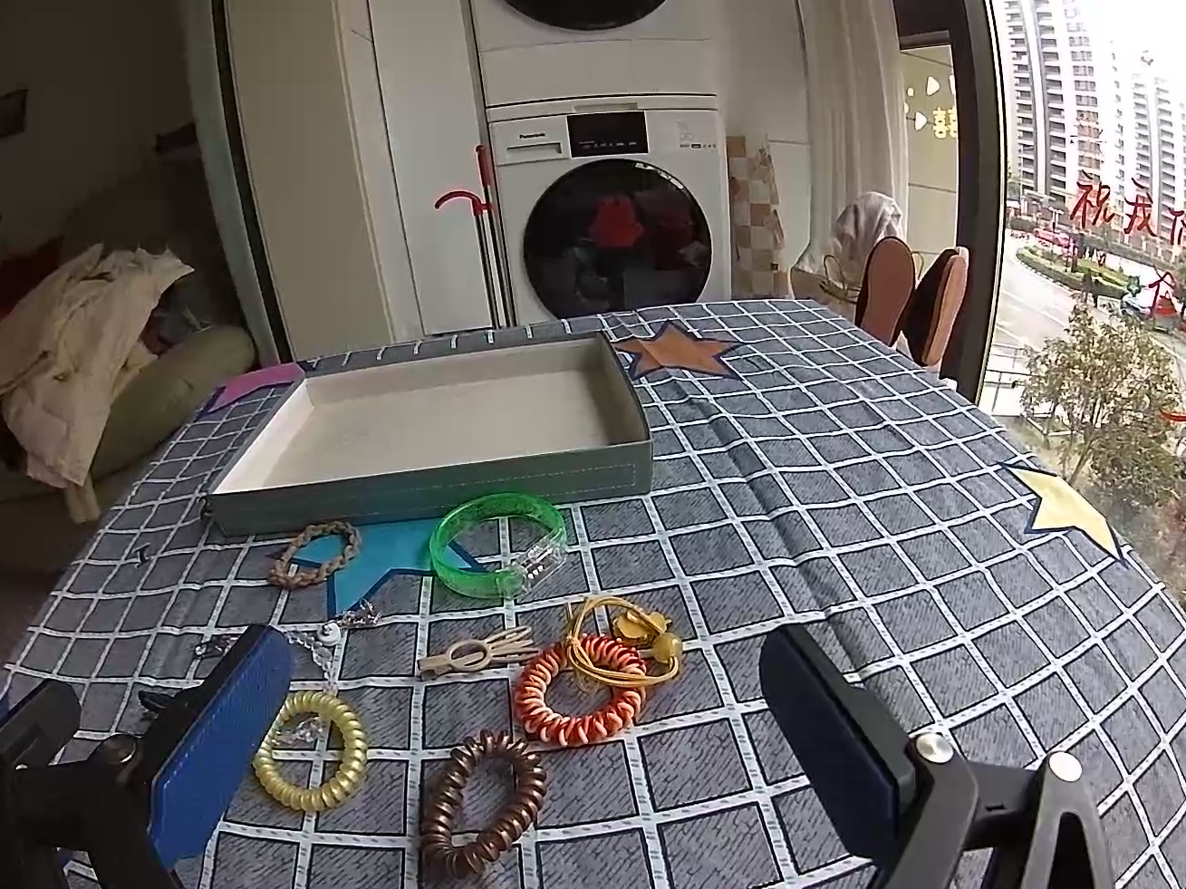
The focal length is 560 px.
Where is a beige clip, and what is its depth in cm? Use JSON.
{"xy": [504, 647], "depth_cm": 24.8}
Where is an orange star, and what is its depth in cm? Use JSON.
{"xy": [675, 349], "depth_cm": 53.3}
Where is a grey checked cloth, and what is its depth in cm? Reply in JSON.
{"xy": [832, 487], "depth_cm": 31.4}
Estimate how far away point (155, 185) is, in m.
1.313
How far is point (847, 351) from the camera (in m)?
0.490
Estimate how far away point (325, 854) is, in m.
0.165
